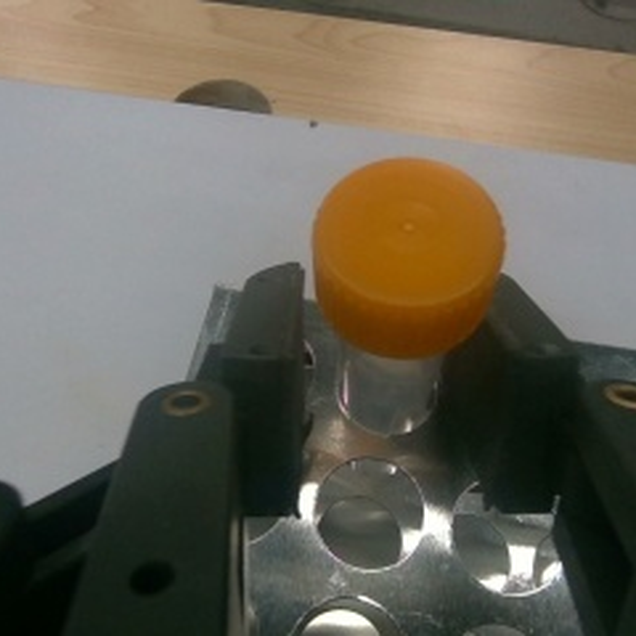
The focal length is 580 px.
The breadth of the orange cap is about 1.9 cm.
